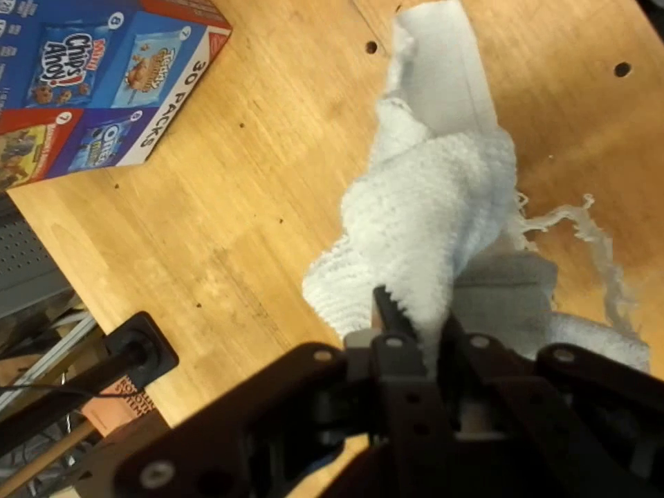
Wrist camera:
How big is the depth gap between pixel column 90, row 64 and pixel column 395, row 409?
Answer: 234mm.
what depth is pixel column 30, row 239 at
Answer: 1278mm.
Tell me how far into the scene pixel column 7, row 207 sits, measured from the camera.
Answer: 1153mm.
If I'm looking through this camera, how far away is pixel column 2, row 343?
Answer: 1931mm.
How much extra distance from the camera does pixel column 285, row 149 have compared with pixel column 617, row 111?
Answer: 99mm.
